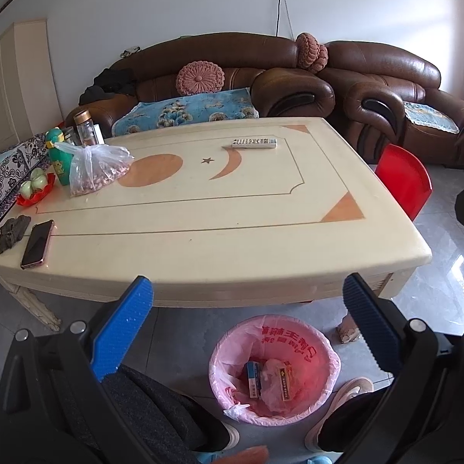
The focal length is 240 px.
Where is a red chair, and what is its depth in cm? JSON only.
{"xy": [403, 182], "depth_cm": 63.4}
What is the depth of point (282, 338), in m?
0.535
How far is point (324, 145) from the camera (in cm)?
73.6
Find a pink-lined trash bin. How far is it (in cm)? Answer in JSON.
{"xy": [275, 372], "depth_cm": 52.2}
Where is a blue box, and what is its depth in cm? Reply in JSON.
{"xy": [254, 377], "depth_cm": 53.3}
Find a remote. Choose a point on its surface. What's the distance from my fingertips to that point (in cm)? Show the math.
Where the fingertips would meet: at (249, 273), depth ≈ 13.1 cm
Remote: at (254, 142), depth ≈ 71.5 cm
Forward = object depth − fingertip depth = 71.5 − 13.1 = 58.4 cm
Right of the fingertips ≈ 1.4 cm
Down from the fingertips ≈ -25.1 cm
Total distance = √(forward² + right² + down²) = √(58.4² + 1.4² + (-25.1)²) = 63.6 cm
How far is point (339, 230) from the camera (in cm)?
42.9
